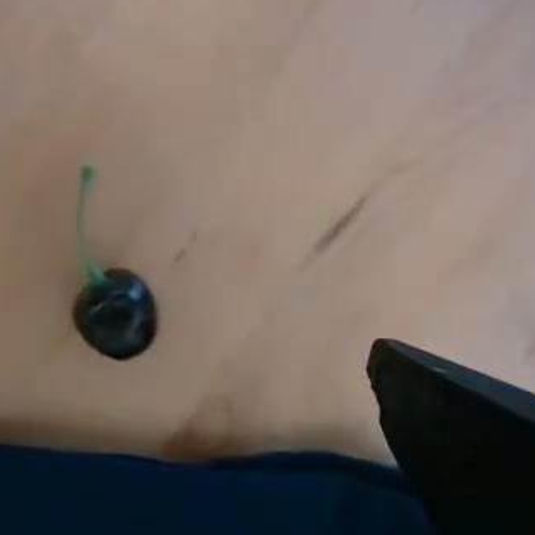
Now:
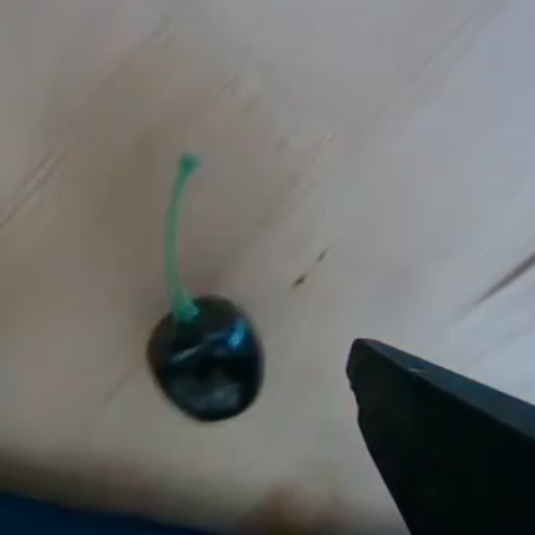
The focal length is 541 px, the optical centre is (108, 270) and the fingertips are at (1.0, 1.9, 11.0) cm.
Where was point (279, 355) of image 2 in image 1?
[172, 308]
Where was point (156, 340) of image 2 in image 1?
[78, 306]
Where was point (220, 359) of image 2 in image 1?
[124, 308]
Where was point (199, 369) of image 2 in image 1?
[109, 317]
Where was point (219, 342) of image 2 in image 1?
[121, 296]
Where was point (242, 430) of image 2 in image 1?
[150, 364]
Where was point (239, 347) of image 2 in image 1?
[138, 299]
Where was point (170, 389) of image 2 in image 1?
[92, 338]
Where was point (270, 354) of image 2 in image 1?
[165, 306]
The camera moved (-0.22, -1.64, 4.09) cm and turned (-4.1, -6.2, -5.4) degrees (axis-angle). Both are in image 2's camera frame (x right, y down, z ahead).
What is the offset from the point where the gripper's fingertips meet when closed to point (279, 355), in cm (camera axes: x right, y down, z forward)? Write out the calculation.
Match in image 1: (172, 308)
Lens distortion: small
Without the rotation = (172, 308) rotated by (4.1, 6.2, 5.4) degrees = (230, 278)
Parallax in y = 278 - 355 = -77 px
Pixels from centre = 278 - 270 = 8 px
Depth = (focal length * move down - pixels from centre * move ahead) / parallax = (541 * (-1.64) - 8 * 4.09) / (-77) = (-887.24 - 32.72) / (-77) = -919.96 / (-77) = 11.9 cm
Right of the camera = (x - centre x) * depth / focal length = (279 - 108) * 11.9 / 541 = 3.8 cm
Down from the camera = (y - centre y) * depth / focal length = (355 - 270) * 11.9 / 541 = 1.9 cm
From the fingertips = (right, down, depth) - fingertips = (3.8, 1.9, 11.9) - (1.0, 1.9, 11.0) = (2.8, 0.0, 0.9) cm
If I closed now, would that point be between the fingertips? maybe
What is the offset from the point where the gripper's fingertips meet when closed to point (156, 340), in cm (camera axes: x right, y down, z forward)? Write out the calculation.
Match in image 1: (78, 306)
Lens distortion: small
Without the rotation = (78, 306) rotated by (4.1, 6.2, 5.4) degrees = (135, 267)
Parallax in y = 267 - 340 = -73 px
Pixels from centre = 267 - 270 = -3 px
Depth = (focal length * move down - pixels from centre * move ahead) / parallax = (541 * (-1.64) - (-3) * 4.09) / (-73) = (-887.24 - (-12.27)) / (-73) = -874.97 / (-73) = 12.0 cm
Right of the camera = (x - centre x) * depth / focal length = (156 - 108) * 12.0 / 541 = 1.1 cm
Down from the camera = (y - centre y) * depth / focal length = (340 - 270) * 12.0 / 541 = 1.6 cm
From the fingertips = (right, down, depth) - fingertips = (1.1, 1.6, 12.0) - (1.0, 1.9, 11.0) = (0.1, -0.3, 1.0) cm
If I closed now, would that point be between the fingertips? maybe
